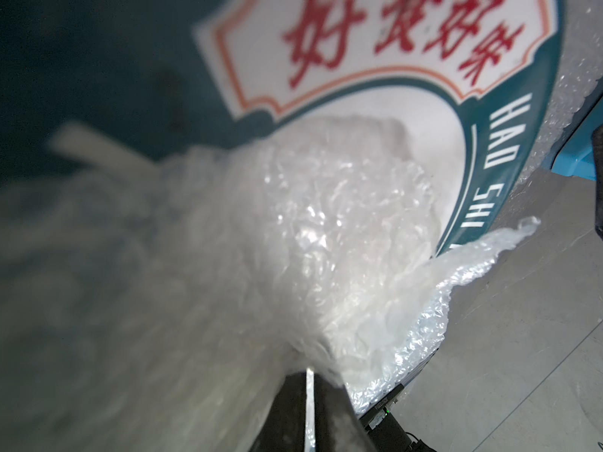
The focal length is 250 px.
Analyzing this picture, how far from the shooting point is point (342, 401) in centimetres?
6.9

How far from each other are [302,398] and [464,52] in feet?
0.308

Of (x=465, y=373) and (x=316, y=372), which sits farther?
(x=465, y=373)

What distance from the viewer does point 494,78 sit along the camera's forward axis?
0.226 feet

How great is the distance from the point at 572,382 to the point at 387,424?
423 millimetres

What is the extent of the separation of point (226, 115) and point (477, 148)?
0.081 m

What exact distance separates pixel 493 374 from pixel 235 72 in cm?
80.7

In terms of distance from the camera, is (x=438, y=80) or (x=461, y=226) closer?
(x=438, y=80)

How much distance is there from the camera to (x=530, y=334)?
0.566m

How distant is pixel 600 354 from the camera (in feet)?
1.623

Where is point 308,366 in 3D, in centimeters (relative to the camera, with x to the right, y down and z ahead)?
(0.2, 4.3, 8.4)

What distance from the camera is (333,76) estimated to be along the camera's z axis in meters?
0.050

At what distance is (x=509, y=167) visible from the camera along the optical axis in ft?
0.338

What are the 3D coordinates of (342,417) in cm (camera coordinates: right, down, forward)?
(1.0, 4.5, 6.4)

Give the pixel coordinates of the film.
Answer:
[323, 219]

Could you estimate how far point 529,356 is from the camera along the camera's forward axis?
56.3 cm

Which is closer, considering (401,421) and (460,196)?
(460,196)

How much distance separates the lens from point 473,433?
614 millimetres
